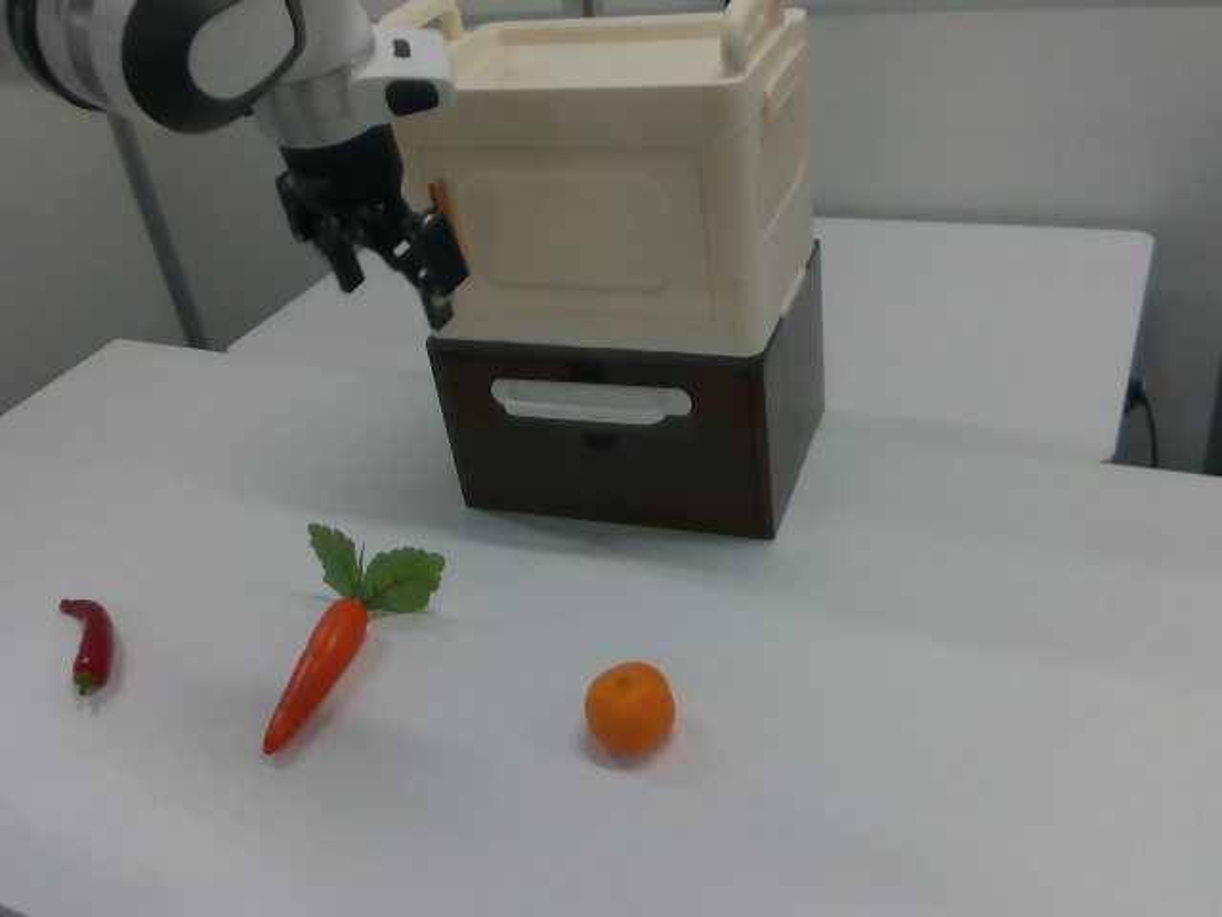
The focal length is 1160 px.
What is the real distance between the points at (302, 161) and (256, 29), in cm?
13.3
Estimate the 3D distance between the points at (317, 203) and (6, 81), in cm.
19.4
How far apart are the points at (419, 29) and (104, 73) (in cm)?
22.0
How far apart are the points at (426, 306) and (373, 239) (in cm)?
6.4
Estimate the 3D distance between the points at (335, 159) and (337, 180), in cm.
1.6
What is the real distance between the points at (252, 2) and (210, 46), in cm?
3.4
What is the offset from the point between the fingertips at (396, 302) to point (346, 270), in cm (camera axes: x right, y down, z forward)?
-3.9, -2.6, 0.4
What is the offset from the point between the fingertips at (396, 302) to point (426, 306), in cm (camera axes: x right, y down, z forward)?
3.1, 0.9, -4.5
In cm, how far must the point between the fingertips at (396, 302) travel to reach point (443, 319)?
5.8
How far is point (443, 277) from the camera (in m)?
0.810
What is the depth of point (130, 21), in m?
0.592
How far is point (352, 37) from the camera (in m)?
0.703
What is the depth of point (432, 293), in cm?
83.5
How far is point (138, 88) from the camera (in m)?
0.609
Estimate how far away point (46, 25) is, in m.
0.624
